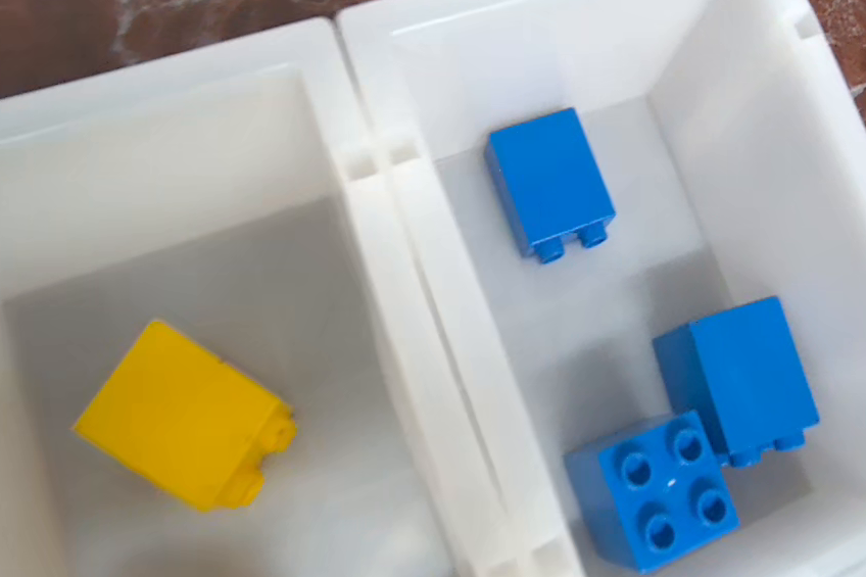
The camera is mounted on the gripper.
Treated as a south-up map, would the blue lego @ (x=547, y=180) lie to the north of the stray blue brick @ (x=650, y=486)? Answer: no
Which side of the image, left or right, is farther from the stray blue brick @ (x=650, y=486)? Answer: left
